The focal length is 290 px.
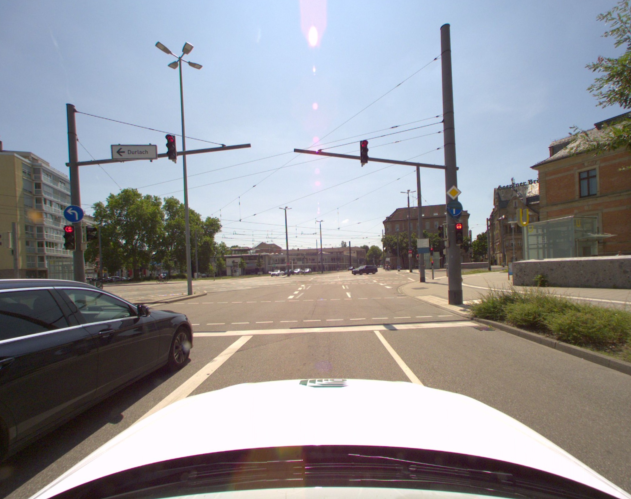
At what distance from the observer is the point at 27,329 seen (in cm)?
261

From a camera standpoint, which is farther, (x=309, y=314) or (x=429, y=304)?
(x=429, y=304)

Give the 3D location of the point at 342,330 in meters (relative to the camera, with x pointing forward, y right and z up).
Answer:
(7.06, 0.67, -1.99)

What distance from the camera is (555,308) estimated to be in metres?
6.12

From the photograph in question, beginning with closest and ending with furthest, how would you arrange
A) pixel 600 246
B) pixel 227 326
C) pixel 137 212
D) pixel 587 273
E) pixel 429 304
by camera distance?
pixel 227 326 → pixel 429 304 → pixel 587 273 → pixel 600 246 → pixel 137 212

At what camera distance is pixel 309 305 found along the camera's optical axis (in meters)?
12.4

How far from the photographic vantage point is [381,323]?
315 inches

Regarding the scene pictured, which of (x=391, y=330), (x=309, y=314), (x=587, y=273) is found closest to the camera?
(x=391, y=330)

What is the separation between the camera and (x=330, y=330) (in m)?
7.03

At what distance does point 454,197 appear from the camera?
448 inches

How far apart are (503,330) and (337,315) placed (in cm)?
461

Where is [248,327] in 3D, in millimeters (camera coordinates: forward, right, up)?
(7774, -1829, -2092)

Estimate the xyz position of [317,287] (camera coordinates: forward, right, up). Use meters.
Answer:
(22.64, 0.11, -3.00)

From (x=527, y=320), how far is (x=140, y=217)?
213 feet

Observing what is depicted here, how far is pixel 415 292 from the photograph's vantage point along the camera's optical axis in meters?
17.2

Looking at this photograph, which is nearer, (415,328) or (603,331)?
(603,331)

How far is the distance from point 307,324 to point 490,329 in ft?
14.8

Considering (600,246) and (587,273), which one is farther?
(600,246)

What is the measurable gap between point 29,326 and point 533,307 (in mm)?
8560

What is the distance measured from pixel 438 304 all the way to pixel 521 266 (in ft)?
26.5

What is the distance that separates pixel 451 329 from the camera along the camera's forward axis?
6979 mm

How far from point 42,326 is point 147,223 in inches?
2637

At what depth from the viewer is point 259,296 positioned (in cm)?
1690
